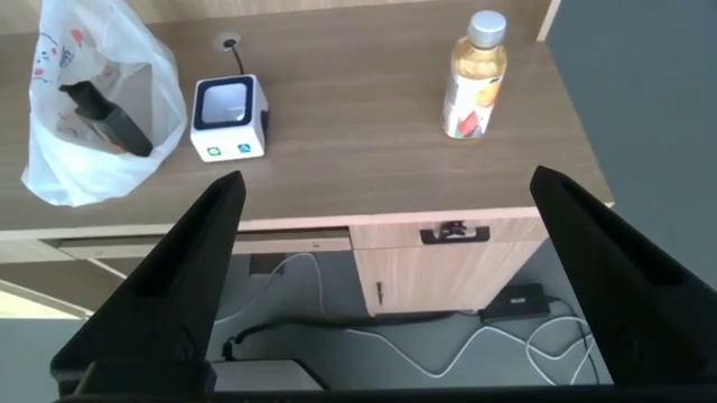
**Question:** Is the point at column 243, row 115 nearer to the camera than the point at column 255, row 311, or the other way round?
**Answer:** the point at column 243, row 115

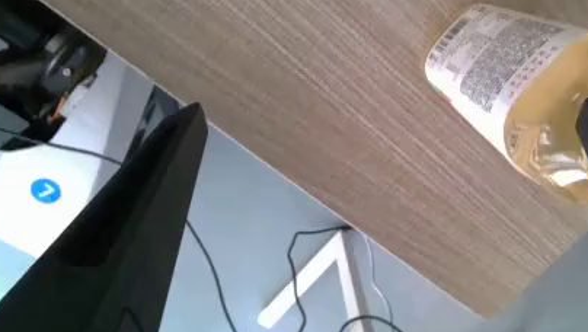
**Question:** Is the point at column 425, row 179 nearer to the camera than the point at column 539, row 21, or the other way round?
**Answer:** the point at column 539, row 21

